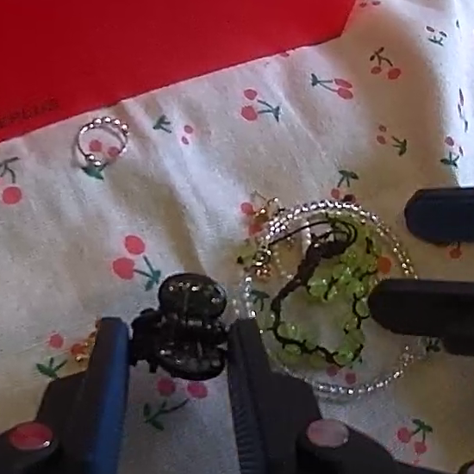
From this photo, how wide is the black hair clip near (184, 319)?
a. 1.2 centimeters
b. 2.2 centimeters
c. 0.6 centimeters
b

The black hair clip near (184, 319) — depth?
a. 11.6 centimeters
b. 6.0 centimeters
a

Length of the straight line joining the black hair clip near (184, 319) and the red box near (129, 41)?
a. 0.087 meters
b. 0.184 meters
a

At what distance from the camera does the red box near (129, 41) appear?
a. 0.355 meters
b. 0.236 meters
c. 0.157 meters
c

